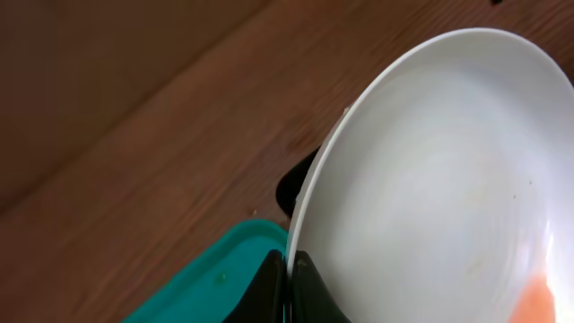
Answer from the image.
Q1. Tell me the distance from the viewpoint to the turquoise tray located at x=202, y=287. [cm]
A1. around 31.6 cm

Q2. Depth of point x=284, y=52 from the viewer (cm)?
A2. around 47.0 cm

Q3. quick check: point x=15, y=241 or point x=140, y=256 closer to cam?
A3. point x=140, y=256

